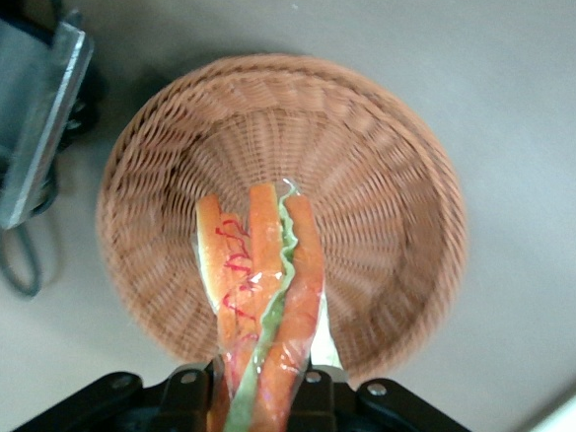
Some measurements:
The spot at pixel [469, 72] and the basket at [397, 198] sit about 11.2 centimetres from each other.
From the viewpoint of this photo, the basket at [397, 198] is 32.2 centimetres away.
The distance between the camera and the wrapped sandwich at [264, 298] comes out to 12.8 centimetres.
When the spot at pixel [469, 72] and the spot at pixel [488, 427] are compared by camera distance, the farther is the spot at pixel [488, 427].
